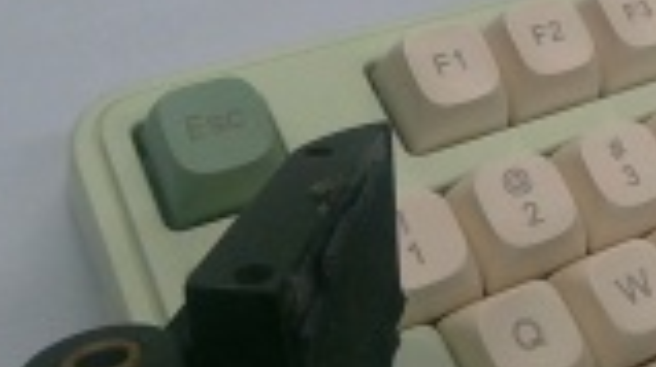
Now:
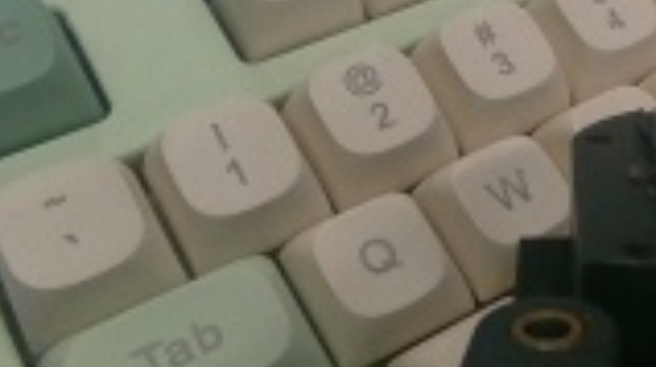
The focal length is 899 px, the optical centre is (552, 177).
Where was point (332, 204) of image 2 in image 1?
[484, 285]
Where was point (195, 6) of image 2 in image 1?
[369, 99]
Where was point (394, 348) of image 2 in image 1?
out of view
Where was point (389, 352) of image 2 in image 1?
out of view
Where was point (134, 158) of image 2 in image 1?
hidden
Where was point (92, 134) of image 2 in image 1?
hidden
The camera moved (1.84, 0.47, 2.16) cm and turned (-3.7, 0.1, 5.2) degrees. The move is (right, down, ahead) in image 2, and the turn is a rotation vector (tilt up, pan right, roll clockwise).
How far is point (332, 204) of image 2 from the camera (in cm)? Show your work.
Same point in image 1: (484, 285)
Lens distortion: small
Corrected for the turn = (484, 285) rotated by (3.7, -0.1, -5.2) degrees = (490, 232)
Parallax in x = 490 - 332 = 158 px
Pixels from centre = 490 - 552 = -62 px
Depth = (focal length * move right - pixels from centre * move ahead) / parallax = (899 * 1.84 - (-62) * 2.16) / 158 = (1654.16 - (-133.92)) / 158 = 1788.08 / 158 = 11.3 cm
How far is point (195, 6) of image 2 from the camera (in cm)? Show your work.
Same point in image 1: (369, 99)
Lens distortion: small
Corrected for the turn = (369, 99) rotated by (3.7, -0.1, -5.2) degrees = (357, 57)
Parallax in x = 357 - 195 = 162 px
Pixels from centre = 357 - 552 = -195 px
Depth = (focal length * move right - pixels from centre * move ahead) / parallax = (899 * 1.84 - (-195) * 2.16) / 162 = (1654.16 - (-421.2)) / 162 = 2075.36 / 162 = 12.8 cm
